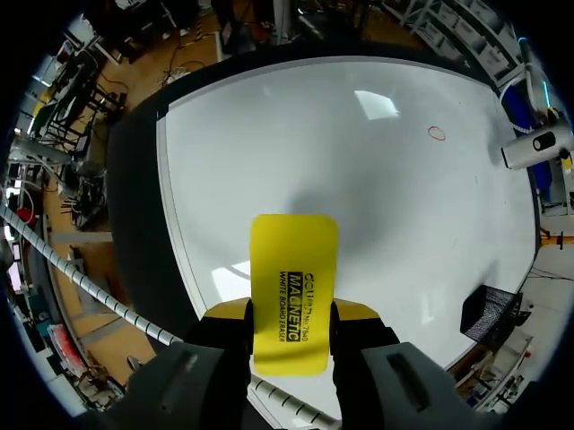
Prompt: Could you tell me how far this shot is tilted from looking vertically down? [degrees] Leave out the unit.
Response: 4

